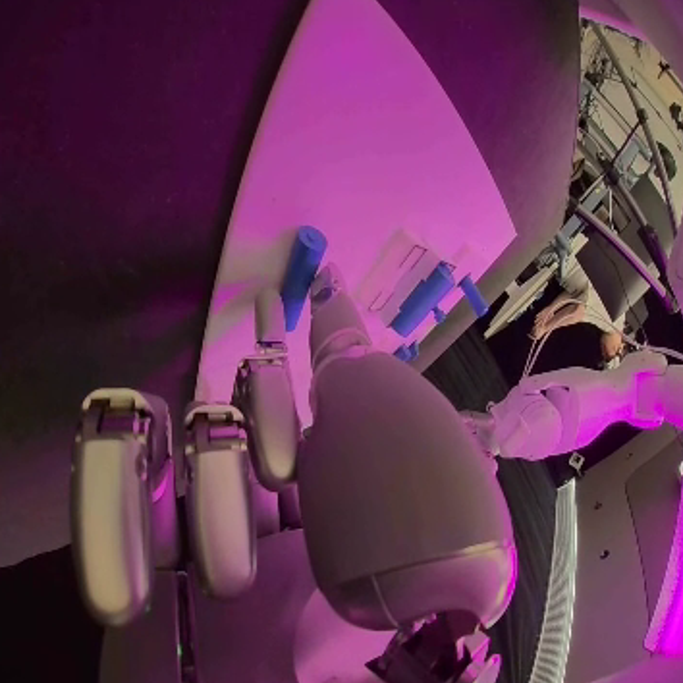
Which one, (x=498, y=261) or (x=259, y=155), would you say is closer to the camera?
(x=259, y=155)

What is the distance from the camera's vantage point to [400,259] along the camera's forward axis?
171 millimetres

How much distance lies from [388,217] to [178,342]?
0.432 ft

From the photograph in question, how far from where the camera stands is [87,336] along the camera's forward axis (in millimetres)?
79

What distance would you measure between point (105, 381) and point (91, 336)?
3.0 cm

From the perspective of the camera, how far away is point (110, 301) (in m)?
0.080

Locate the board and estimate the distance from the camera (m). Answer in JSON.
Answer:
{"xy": [369, 128], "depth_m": 0.099}

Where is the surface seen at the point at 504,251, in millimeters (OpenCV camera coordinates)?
(251, -115, 354)

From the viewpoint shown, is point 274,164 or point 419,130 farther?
point 419,130

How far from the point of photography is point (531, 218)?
0.324 meters

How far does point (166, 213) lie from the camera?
7.6 centimetres

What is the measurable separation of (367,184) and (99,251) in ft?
0.387

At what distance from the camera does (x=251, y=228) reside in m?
0.101

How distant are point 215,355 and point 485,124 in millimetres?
206

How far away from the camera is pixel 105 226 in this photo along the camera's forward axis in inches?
2.43

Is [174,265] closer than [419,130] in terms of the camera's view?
Yes

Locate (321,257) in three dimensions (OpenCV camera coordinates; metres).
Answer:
(-0.009, -0.030, 0.114)

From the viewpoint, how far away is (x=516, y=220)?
0.945ft
